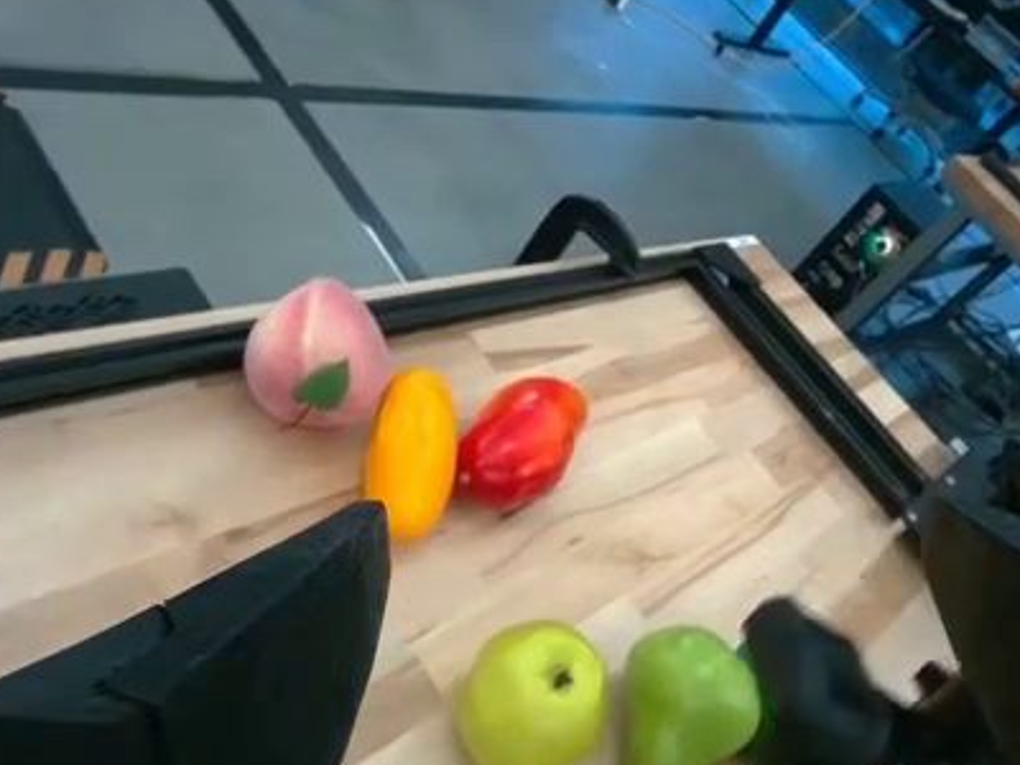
- Is more or less of the green pear at column 689, row 679 found on the photo's right half than on its left half? Format: JSON
- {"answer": "more"}
- From the camera's view, a person staring at the pale pink peach at column 314, row 330 hears 'look at the green pear at column 689, row 679'. Which way do they turn, left or right? Format: JSON
- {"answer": "right"}
- Suppose a detector swapped the horizontal pixel positions of the yellow-green apple at column 531, row 715 and the pale pink peach at column 314, row 330, with x growing rightward. Would the x-value it gives the yellow-green apple at column 531, row 715 be too small or too large? Format: JSON
- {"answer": "too small"}
